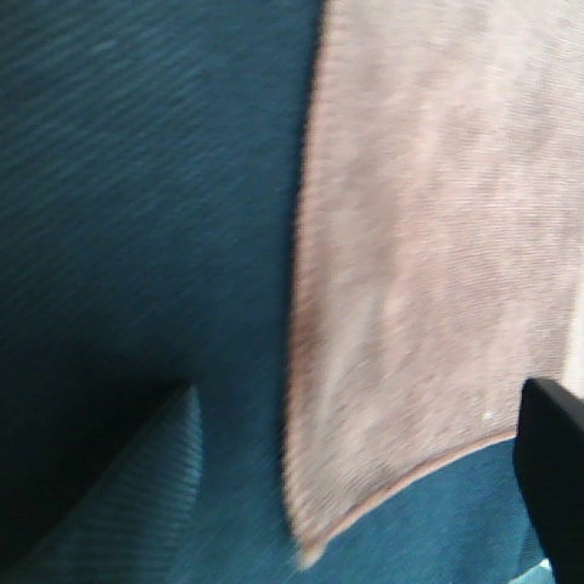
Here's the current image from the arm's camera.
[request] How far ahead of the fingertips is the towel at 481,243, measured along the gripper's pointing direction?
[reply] 7.2 centimetres
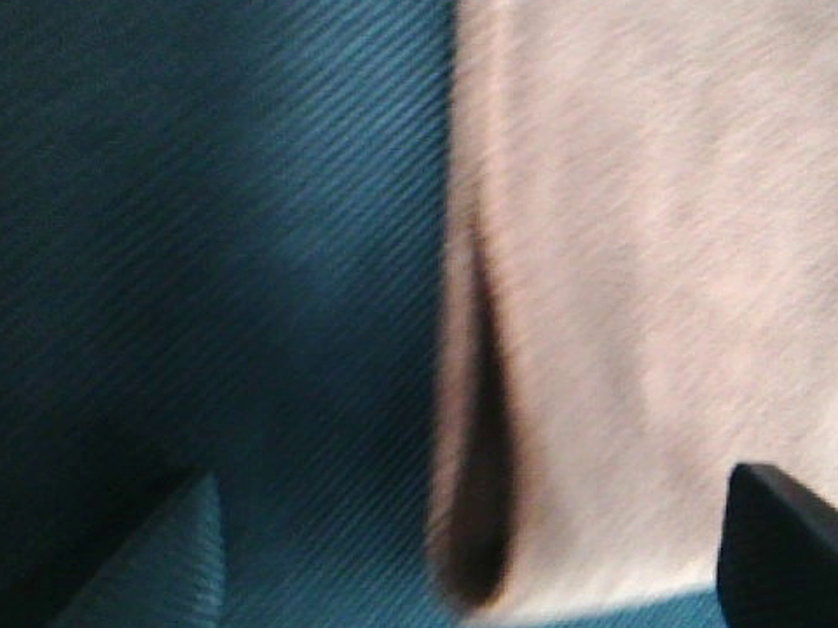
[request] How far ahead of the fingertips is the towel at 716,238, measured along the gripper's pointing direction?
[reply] 4.7 centimetres
